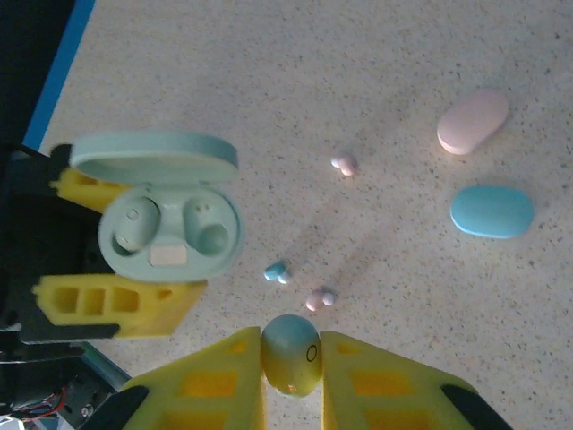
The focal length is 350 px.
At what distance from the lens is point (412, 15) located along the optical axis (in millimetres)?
358

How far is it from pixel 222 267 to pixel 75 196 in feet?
0.245

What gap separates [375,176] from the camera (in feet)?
1.138

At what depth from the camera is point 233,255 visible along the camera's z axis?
0.463 feet

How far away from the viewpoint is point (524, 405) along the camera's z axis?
0.881 feet

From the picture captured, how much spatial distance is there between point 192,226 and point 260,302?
0.814ft

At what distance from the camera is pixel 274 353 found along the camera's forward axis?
3.26 inches

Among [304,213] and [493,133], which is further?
[304,213]

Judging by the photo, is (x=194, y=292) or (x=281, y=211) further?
(x=281, y=211)

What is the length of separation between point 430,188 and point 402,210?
1.27 inches

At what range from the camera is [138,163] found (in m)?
0.130

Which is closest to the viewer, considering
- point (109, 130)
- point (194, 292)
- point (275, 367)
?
point (275, 367)

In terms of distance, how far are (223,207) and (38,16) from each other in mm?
703

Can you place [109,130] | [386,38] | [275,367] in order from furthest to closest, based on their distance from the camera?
1. [109,130]
2. [386,38]
3. [275,367]

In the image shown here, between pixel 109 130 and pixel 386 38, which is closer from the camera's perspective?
pixel 386 38

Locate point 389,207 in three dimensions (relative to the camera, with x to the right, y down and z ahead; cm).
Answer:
(9.8, -1.1, 33.6)

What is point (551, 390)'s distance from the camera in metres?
0.263

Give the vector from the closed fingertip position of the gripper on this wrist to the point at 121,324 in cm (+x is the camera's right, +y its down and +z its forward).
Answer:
(-6.6, 0.7, 4.2)

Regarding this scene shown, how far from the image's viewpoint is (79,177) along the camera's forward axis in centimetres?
15.3

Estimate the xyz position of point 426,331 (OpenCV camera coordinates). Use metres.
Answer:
(0.121, 0.099, 0.305)

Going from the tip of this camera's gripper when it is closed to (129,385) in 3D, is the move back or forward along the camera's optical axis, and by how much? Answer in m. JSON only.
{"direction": "back", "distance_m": 0.029}

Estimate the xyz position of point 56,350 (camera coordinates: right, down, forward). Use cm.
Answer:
(-10.7, 6.1, 16.0)

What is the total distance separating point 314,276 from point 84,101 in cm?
48.2

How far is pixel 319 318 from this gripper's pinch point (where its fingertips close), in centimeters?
26.3

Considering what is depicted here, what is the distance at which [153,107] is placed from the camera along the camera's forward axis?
1.622ft

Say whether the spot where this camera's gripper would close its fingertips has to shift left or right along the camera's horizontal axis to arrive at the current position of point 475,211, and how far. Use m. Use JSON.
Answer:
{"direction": "right", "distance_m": 0.151}

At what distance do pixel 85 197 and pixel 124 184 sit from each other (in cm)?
1.9
